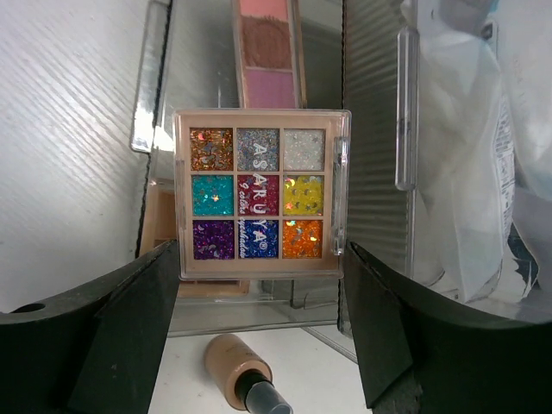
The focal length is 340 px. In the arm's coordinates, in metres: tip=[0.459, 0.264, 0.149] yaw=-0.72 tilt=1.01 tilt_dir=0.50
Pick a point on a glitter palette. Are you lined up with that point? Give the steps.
Glitter palette: at (259, 195)
Where the gripper would land if lowered straight down: (262, 249)
Error right in the picture: about -0.003 m
Error up in the picture: about 0.024 m
Picture right, in the arm's axes = (cos(yaw), sin(yaw)) = (cos(-0.72), sin(-0.72)) = (0.752, -0.659)
Picture up, in the arm's axes = (-sin(yaw), cos(yaw)) = (0.659, 0.752)
Move = error right * picture right + error up * picture up = -0.003 * (0.752, -0.659) + 0.024 * (0.659, 0.752) = (0.014, 0.020) m
New position = tip + move = (0.459, 0.264) + (0.014, 0.020) = (0.473, 0.284) m
Distance to move = sqrt(0.014^2 + 0.020^2) = 0.024 m
Lined up (within 0.02 m)? 0.024 >= 0.02, so no
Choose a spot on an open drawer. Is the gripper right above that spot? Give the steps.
Open drawer: at (370, 103)
Where the gripper would land if lowered straight down: (262, 249)
Error right in the picture: about 0.057 m
Error up in the picture: about 0.074 m
Picture right, in the arm's axes = (cos(yaw), sin(yaw)) = (cos(-0.72), sin(-0.72)) = (0.752, -0.659)
Picture up, in the arm's axes = (-sin(yaw), cos(yaw)) = (0.659, 0.752)
Move = error right * picture right + error up * picture up = 0.057 * (0.752, -0.659) + 0.074 * (0.659, 0.752) = (0.092, 0.018) m
New position = tip + move = (0.459, 0.264) + (0.092, 0.018) = (0.551, 0.282) m
Distance to move = sqrt(0.092^2 + 0.018^2) = 0.094 m
Lined up (within 0.02 m)? 0.094 >= 0.02, so no
